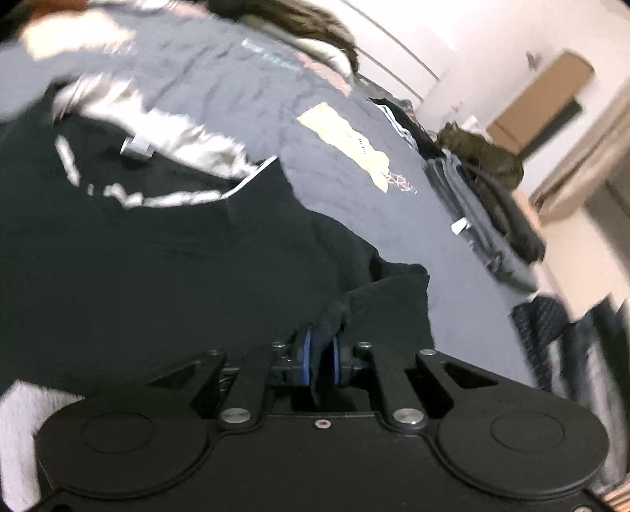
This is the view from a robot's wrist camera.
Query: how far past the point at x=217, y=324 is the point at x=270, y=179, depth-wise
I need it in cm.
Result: 6.4 centimeters more distance.
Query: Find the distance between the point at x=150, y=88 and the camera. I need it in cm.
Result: Depth: 22.1 centimeters.
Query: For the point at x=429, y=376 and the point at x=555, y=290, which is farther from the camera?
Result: It's the point at x=555, y=290.
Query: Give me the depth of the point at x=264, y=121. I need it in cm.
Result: 32.5 centimeters.
